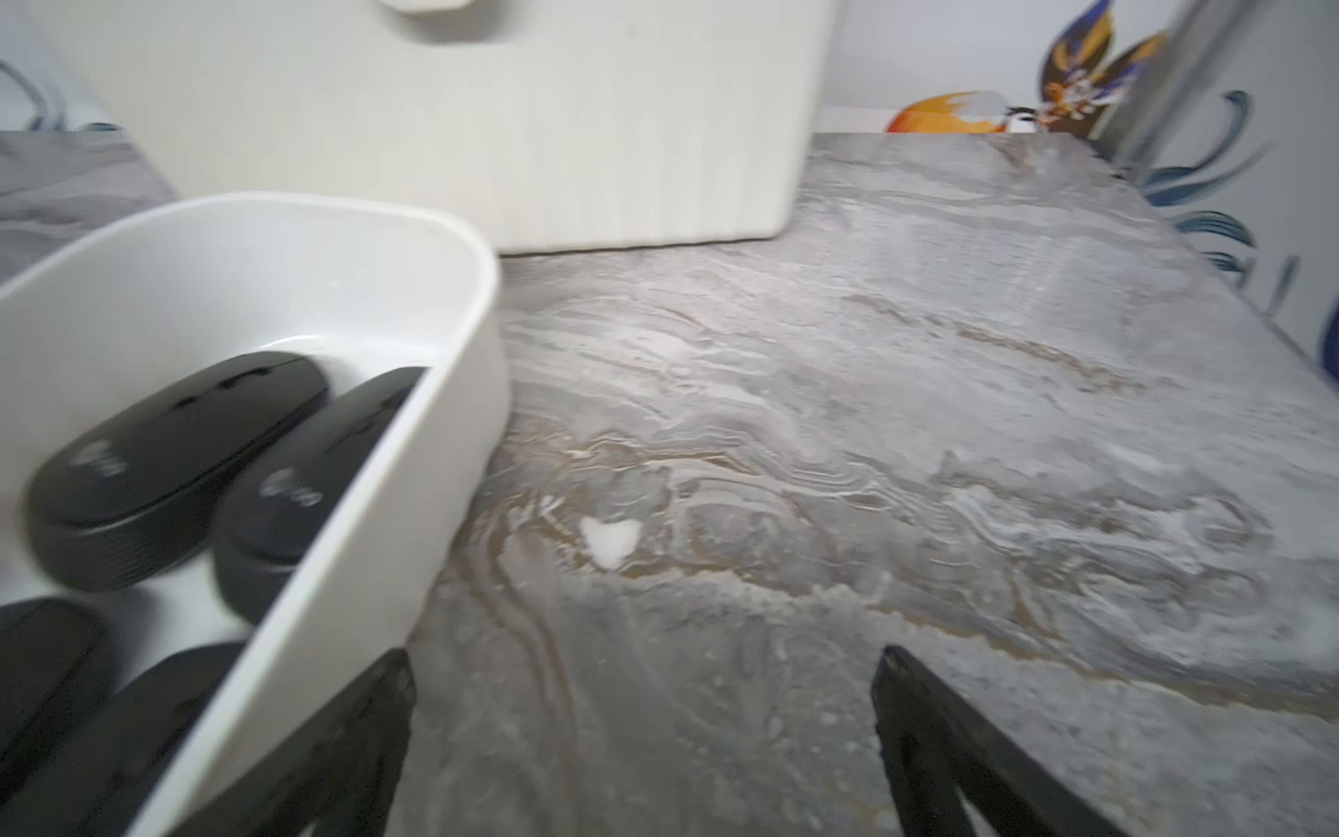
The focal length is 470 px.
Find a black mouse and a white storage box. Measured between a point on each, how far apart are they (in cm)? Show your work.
Black mouse: at (276, 507), depth ≈ 13.1 cm
White storage box: at (588, 123), depth ≈ 20.8 cm
Difference in the image plane ≈ 16.4 cm
Depth difference = 20.8 - 13.1 = 7.7 cm
Straight-line distance = sqrt(difference in the image plane^2 + depth difference^2) = sqrt(16.4^2 + 7.7^2) = 18.1 cm
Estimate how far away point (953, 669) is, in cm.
13.7
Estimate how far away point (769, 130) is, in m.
0.22
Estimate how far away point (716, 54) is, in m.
0.19
